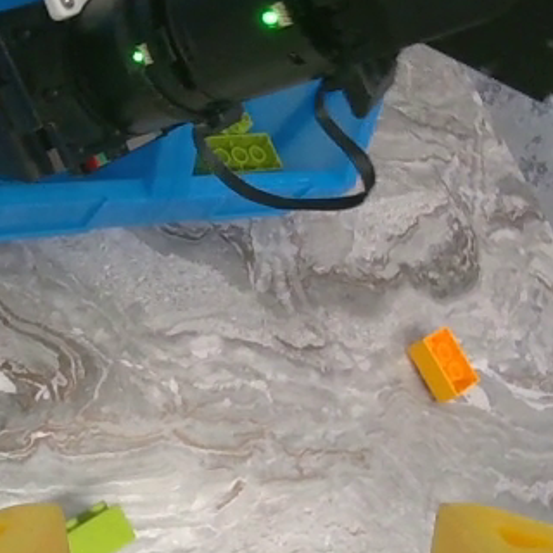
Pulled directly away from the camera, would the lime brick near [99, 534] lead the way ahead of the orange brick near [441, 363]? Format: JSON
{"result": "no"}

Would moving the gripper leftward in the image take it from the lime brick near [99, 534] toward the orange brick near [441, 363]? Format: JSON
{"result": "no"}

If the camera image were accidentally flipped horizontally once, which side of the gripper would the orange brick near [441, 363] be on, left or right? Format: JSON
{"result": "left"}

If the camera were focused on the lime brick near [99, 534], would switching to the orange brick near [441, 363] mean focusing nearer? Format: JSON
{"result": "no"}

